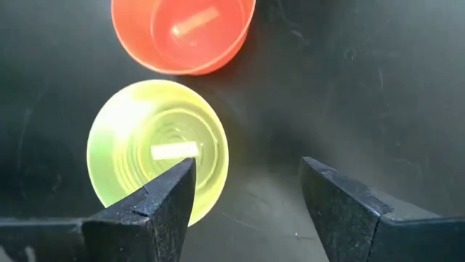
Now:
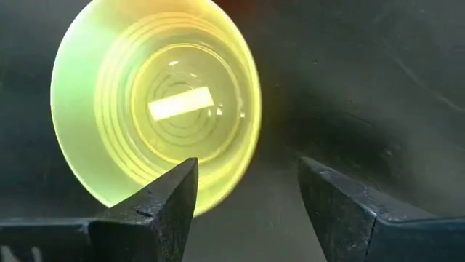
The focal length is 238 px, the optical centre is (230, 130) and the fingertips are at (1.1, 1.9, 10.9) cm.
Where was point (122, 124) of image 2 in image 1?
[129, 160]
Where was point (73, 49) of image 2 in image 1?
[110, 109]
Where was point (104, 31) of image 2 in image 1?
[132, 100]
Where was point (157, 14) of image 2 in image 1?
[165, 93]
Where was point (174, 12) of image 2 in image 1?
[175, 93]
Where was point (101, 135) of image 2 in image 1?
[114, 168]
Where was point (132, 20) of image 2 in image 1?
[151, 95]
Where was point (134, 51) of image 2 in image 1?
[146, 111]
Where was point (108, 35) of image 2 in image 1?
[133, 102]
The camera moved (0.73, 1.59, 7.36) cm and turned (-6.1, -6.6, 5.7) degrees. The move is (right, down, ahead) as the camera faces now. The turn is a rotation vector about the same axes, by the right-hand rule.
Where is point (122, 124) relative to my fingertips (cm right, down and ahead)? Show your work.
Match in image 1: (129, 160)
Lens distortion: small
Corrected for the turn = (129, 160) rotated by (6.1, 6.6, -5.7) degrees = (163, 142)
Shift in x = 163 − 122 = 41 px
Pixels from centre = 163 − 230 = -67 px
Depth = (focal length × move right − pixels from centre × move ahead) / shift = (238 × 0.73 − (-67) × 7.36) / 41 = (173.74 − (-493.12)) / 41 = 666.86 / 41 = 16.3 cm
Right of the camera = (x − centre x) × depth / focal length = (122 − 230) × 16.3 / 238 = -7.4 cm
Down from the camera = (y − centre y) × depth / focal length = (124 − 130) × 16.3 / 238 = -0.4 cm
From the fingertips = (right, down, depth) − fingertips = (-7.4, -0.4, 16.3) − (1.1, 1.9, 10.9) = (-8.5, -2.3, 5.4) cm
Between the fingers? no
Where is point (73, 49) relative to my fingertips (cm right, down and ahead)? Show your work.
Match in image 1: (110, 109)
Lens distortion: small
Corrected for the turn = (110, 109) rotated by (6.1, 6.6, -5.7) degrees = (139, 95)
Shift in x = 139 − 73 = 66 px
Pixels from centre = 139 − 230 = -91 px
Depth = (focal length × move right − pixels from centre × move ahead) / shift = (238 × 0.73 − (-91) × 7.36) / 66 = (173.74 − (-669.76)) / 66 = 843.5 / 66 = 12.8 cm
Right of the camera ≈ -8.6 cm
Down from the camera ≈ -4.4 cm
From the fingertips = (right, down, depth) − fingertips = (-8.6, -4.4, 12.8) − (1.1, 1.9, 10.9) = (-9.7, -6.3, 1.9) cm
Between the fingers? no
